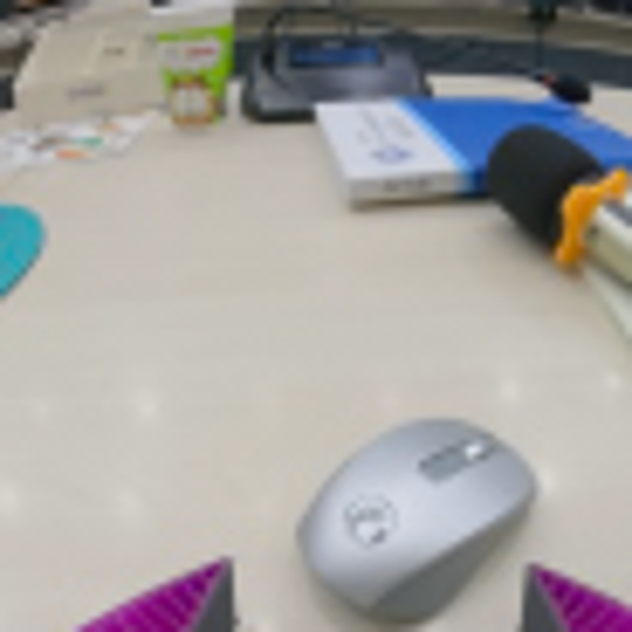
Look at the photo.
Input: Please tell me the depth of the surface at (305,594) as seen from the camera. Measure in centimetres.
Output: 20.5 centimeters.
Input: How far does the surface at (10,333) sit from the surface at (305,594), in centimetres?
Output: 24.9 centimeters.
Input: At what distance from the camera does the surface at (291,594) appear, in centimetres?
Output: 20.6 centimeters.
Input: Give me the depth of the surface at (374,353). Measure in centimetres.
Output: 31.3 centimeters.
Input: I'm wondering how far the surface at (539,333) is from the surface at (291,594). Measure in centimetres.
Output: 20.2 centimeters.
